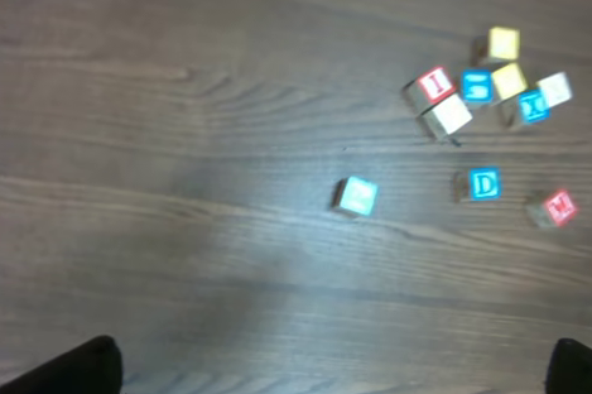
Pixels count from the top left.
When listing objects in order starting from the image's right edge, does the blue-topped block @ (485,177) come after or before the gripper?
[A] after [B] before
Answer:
[B]
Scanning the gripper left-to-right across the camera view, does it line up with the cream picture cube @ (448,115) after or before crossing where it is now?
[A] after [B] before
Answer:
[A]
